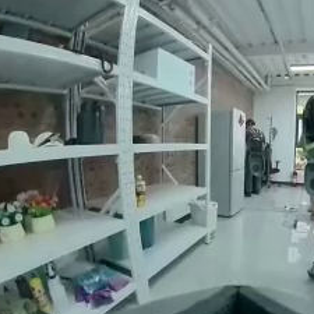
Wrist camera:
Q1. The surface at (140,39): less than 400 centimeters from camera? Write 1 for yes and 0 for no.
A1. 1

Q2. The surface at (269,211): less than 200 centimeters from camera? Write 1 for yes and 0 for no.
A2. 0

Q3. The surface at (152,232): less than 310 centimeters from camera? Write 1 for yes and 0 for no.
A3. 1

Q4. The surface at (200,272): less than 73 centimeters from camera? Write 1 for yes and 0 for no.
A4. 0

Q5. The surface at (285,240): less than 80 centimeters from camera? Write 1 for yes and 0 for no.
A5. 0

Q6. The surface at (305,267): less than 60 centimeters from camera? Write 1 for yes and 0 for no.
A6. 0

